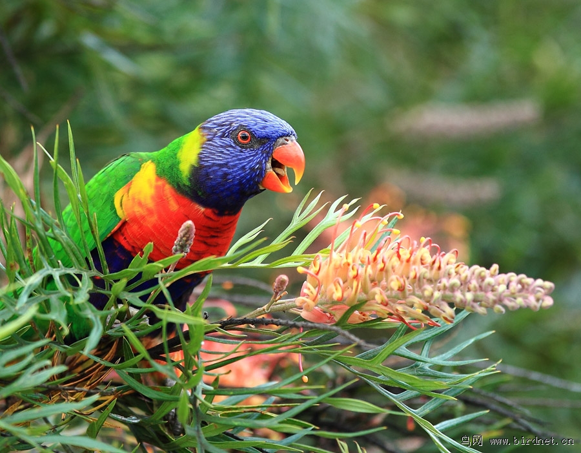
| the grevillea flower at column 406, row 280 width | 4.6 cm. |
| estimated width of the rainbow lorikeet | 6.9 cm. |
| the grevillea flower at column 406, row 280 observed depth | 37.4 cm. |
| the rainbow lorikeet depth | 49.4 cm. |
